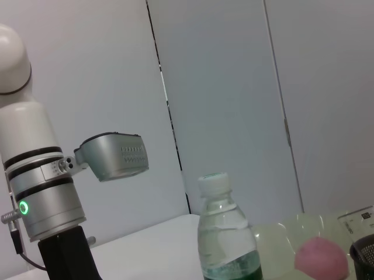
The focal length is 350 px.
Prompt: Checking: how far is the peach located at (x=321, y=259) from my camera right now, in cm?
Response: ~44.4 centimeters

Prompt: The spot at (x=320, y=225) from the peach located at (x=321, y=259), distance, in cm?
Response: ~11.0 centimeters

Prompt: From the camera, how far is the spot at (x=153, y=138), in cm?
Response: ~91.6 centimeters

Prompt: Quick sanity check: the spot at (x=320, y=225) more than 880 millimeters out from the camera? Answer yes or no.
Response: no

